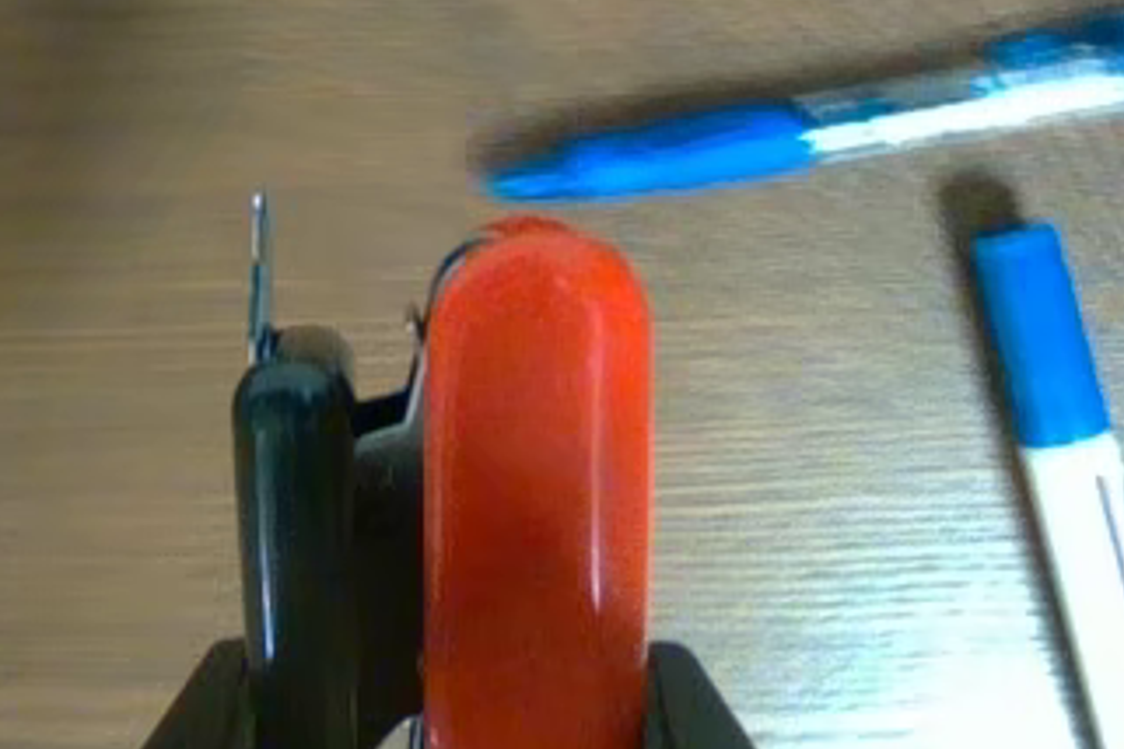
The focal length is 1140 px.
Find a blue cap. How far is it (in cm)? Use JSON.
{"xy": [1052, 390], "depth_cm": 19.6}
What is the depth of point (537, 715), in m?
0.08
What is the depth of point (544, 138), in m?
0.21
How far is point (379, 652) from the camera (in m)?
0.09
